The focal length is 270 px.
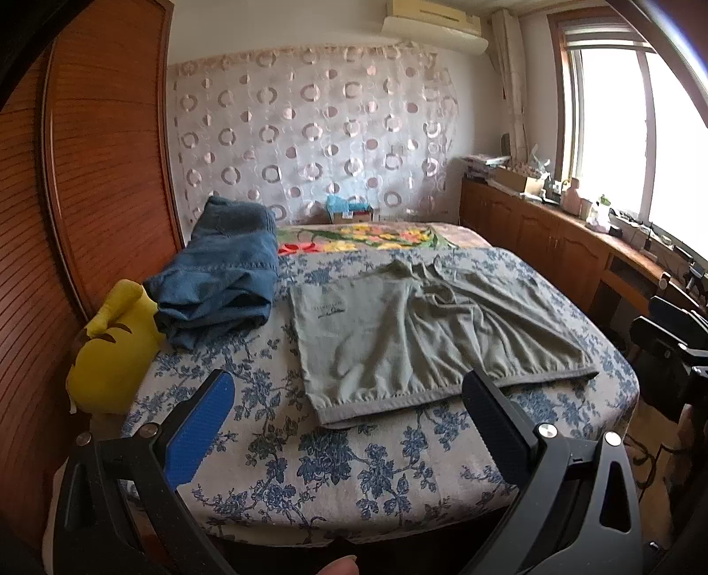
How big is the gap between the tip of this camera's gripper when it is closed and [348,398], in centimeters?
12.2

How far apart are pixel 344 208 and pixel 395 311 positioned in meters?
1.757

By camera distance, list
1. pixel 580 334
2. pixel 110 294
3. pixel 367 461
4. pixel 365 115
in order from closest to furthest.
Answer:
pixel 367 461
pixel 580 334
pixel 110 294
pixel 365 115

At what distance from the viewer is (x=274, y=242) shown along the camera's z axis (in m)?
0.393

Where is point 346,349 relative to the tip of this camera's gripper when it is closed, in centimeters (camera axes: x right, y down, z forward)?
(0.1, 2.6, 18.9)

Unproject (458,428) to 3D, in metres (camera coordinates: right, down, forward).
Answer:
(0.106, 0.124, 0.223)

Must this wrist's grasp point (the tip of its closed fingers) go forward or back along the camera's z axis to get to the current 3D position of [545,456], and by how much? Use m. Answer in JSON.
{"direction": "back", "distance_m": 0.081}

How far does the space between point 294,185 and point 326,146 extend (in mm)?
392

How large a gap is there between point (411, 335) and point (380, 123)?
200.9cm

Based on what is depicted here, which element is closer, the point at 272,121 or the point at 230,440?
the point at 230,440

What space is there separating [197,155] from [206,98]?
47.1cm

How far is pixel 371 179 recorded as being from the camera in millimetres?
2019

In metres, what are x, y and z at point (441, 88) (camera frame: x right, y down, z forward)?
(0.769, -1.694, 1.632)

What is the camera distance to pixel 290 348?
0.322 meters

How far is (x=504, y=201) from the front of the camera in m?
1.642

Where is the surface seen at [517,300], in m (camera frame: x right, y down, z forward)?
(0.281, 0.005, 0.387)

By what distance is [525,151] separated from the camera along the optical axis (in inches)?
63.49

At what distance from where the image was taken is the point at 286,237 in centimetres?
126.6

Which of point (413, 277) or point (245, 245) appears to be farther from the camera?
point (413, 277)

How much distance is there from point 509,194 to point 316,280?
1.779 m

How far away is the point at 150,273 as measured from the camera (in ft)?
2.836

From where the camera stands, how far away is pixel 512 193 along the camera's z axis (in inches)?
61.23

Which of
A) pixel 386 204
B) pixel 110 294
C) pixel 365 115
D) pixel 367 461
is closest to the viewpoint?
pixel 367 461

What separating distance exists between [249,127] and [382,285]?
190.5cm

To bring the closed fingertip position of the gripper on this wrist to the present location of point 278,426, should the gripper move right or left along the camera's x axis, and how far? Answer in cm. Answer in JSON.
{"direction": "left", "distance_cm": 6.3}

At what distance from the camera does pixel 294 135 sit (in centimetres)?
174.8

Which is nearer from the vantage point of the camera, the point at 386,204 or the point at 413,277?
the point at 413,277
